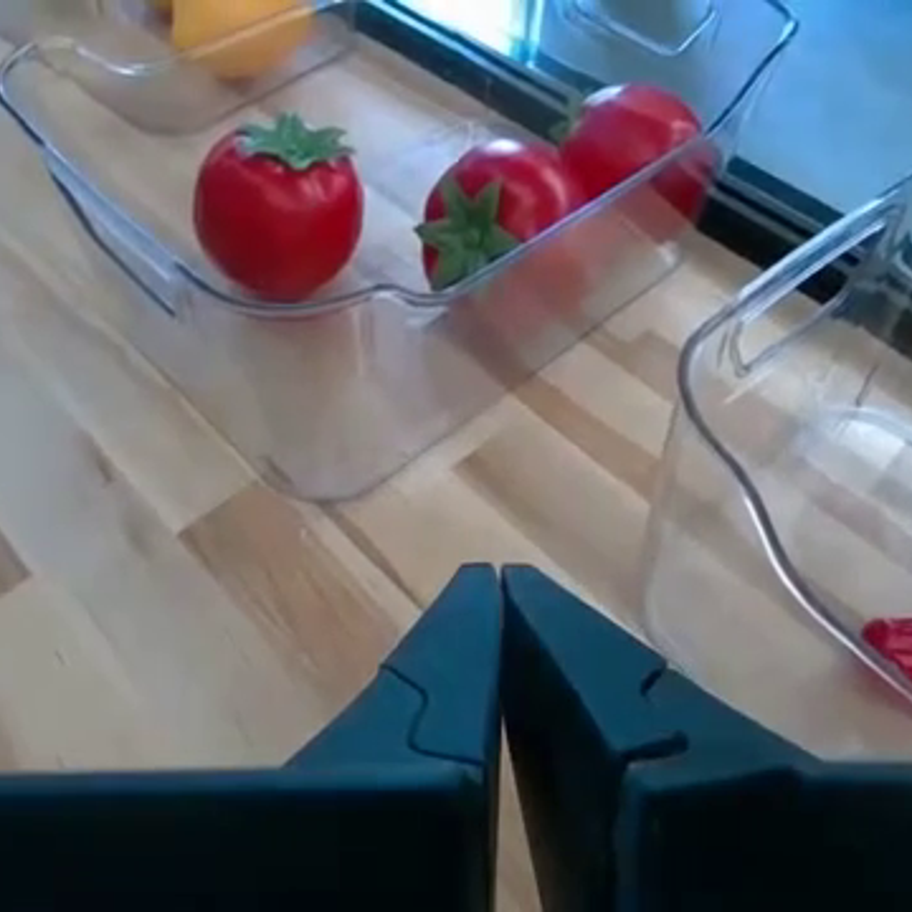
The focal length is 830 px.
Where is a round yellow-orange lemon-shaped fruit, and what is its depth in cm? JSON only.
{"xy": [241, 51], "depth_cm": 44.6}
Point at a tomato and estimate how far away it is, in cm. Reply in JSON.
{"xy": [279, 186], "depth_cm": 30.7}
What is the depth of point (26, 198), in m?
0.394
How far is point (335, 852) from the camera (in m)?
0.035
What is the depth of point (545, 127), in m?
0.424
